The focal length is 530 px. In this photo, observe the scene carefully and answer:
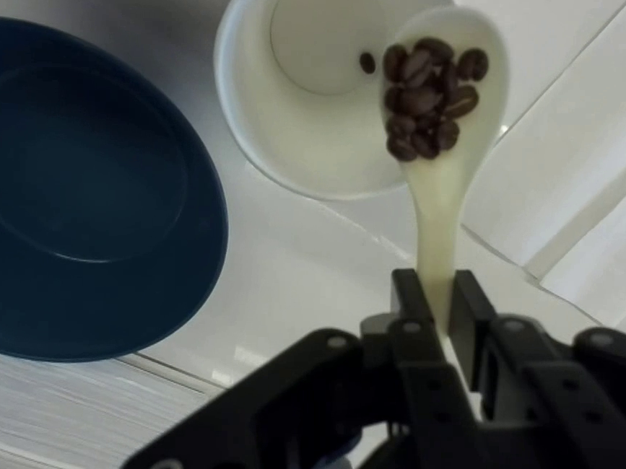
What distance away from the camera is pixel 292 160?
0.210 m

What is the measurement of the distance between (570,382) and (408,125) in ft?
0.290

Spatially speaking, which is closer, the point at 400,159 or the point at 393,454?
the point at 393,454

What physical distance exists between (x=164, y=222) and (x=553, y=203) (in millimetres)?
245

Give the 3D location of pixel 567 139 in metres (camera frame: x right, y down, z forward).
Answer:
(0.154, -0.057, 0.312)

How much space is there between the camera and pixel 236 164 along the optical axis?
0.317 meters

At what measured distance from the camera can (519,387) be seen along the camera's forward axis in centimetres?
10.5

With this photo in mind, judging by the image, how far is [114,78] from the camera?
0.936 ft

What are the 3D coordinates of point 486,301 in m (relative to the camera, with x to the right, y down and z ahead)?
(0.048, 0.018, 0.143)

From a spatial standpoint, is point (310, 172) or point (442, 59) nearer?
point (442, 59)

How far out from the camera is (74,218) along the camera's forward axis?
0.326 meters

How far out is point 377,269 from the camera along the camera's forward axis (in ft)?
1.173

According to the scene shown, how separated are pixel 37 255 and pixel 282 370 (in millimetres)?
273

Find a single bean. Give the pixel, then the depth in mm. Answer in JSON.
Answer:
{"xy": [367, 62], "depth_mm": 276}

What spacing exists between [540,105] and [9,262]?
0.324 metres

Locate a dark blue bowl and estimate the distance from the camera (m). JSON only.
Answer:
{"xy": [71, 190], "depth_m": 0.319}

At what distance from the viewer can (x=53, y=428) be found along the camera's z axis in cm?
32.8

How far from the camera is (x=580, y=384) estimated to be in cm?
9.6

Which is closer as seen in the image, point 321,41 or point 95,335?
point 321,41
